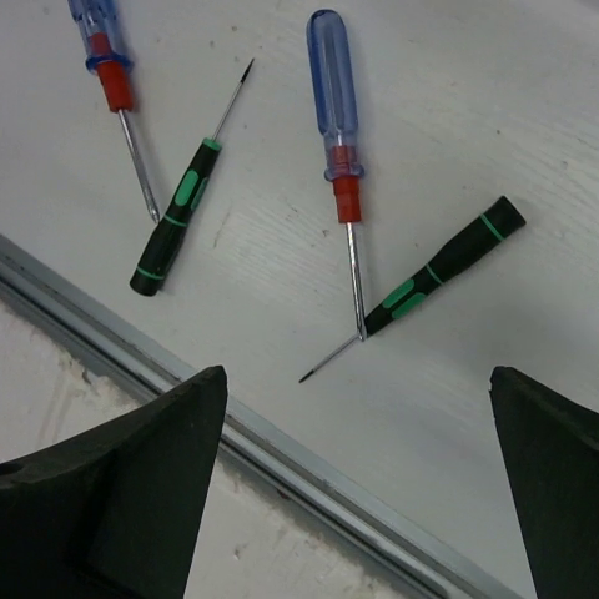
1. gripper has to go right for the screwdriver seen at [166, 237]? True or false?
false
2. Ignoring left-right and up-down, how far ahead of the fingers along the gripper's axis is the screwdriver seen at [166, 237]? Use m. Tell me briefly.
Around 0.133 m to go.
